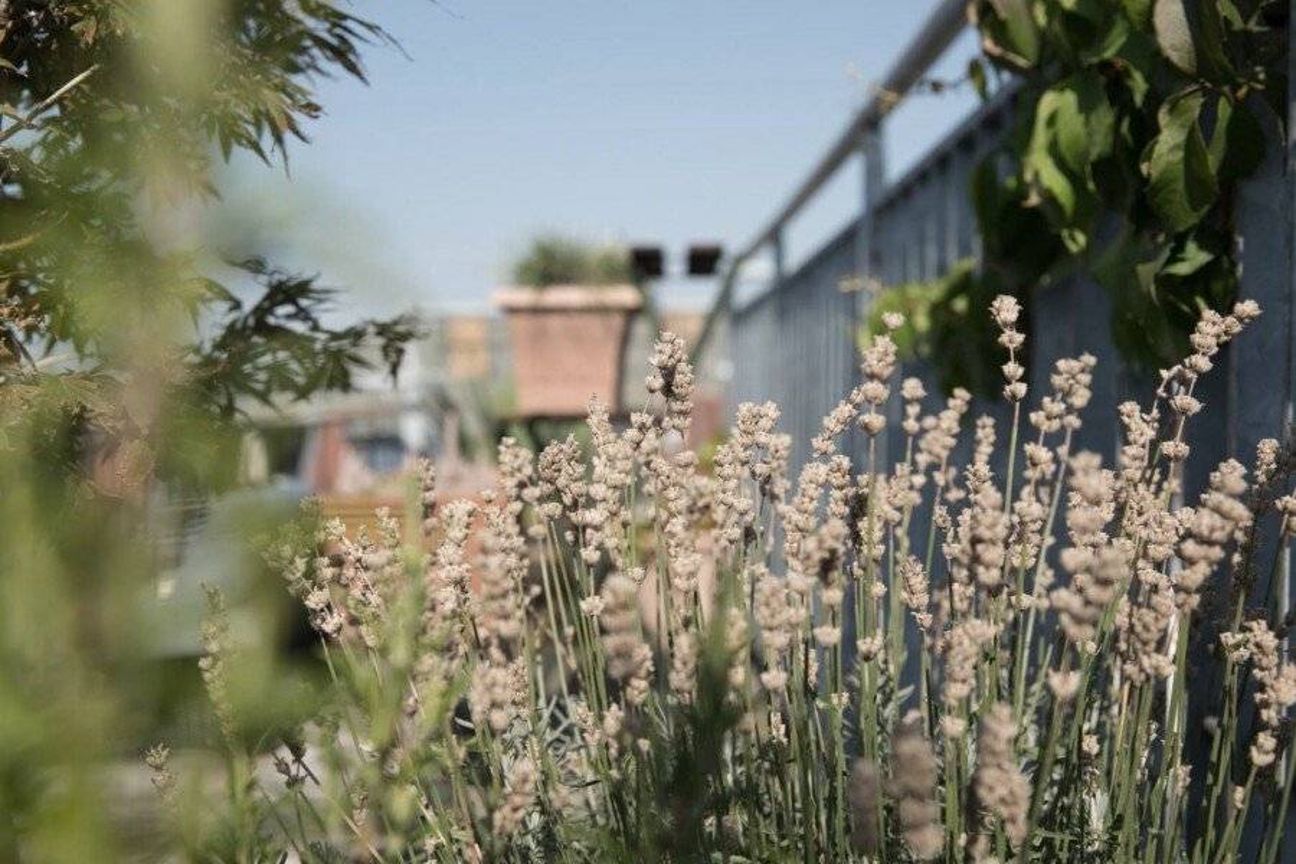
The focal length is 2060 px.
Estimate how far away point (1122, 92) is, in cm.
167.0
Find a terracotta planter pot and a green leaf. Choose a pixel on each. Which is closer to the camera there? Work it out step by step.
Terracotta planter pot: pixel (568, 346), depth ≈ 380.1 cm
Green leaf: pixel (1180, 164), depth ≈ 155.7 cm
Comparison: 155.7 < 380.1
Answer: green leaf
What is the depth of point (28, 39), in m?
1.457
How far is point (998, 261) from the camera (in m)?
1.878
